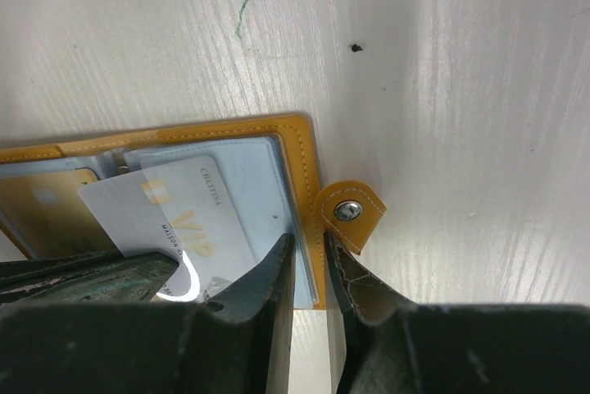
> If the thin credit card at <161, 207> were pushed directly away from the gold card at <47, 213>, would it move to the left or right in the image?
(A) right (B) left
A
> Would the horizontal pixel coordinate of the centre be larger than that of the gold card at <47, 213>?
(A) yes (B) no
A
